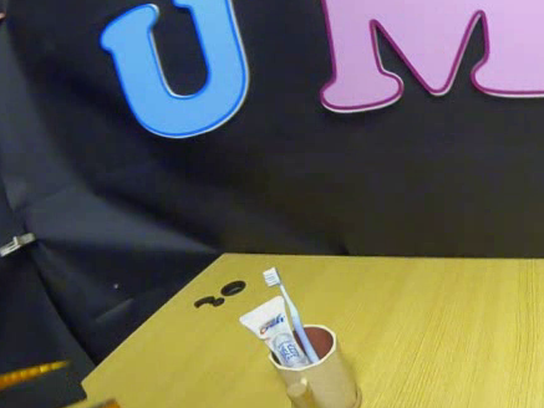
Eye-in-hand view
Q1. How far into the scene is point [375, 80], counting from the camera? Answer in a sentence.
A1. That's 19.5 inches.

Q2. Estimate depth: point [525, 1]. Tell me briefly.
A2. 13.8 inches, roughly.

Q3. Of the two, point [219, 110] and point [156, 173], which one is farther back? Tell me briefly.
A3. Farther: point [156, 173]

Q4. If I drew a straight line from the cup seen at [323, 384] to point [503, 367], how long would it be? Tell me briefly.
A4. Roughly 8.5 inches in a straight line.

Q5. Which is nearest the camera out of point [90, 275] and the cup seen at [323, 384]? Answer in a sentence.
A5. The cup seen at [323, 384] is nearer.

